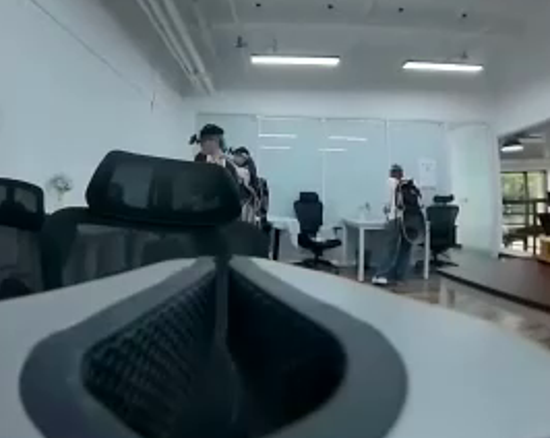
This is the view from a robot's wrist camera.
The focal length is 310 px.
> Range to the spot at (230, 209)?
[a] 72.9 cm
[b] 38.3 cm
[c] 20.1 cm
[a] 72.9 cm
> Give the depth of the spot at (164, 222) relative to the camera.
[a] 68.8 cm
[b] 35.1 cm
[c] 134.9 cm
[a] 68.8 cm
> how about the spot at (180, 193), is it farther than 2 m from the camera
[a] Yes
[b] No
[b] No
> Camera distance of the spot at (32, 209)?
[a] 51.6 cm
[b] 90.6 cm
[b] 90.6 cm
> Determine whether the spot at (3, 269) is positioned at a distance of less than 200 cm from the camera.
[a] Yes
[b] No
[a] Yes
